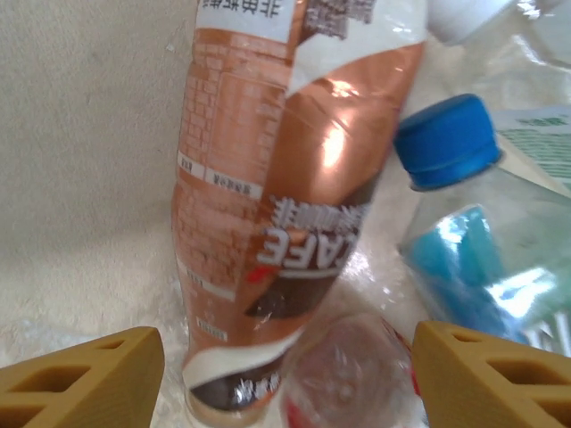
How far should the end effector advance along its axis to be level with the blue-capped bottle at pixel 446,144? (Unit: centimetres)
About 3.7 centimetres along the axis.
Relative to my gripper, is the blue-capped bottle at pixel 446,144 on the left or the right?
Right, I think.
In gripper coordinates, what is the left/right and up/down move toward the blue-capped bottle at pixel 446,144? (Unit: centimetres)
Move the gripper 5.0 centimetres right and 4.4 centimetres up.
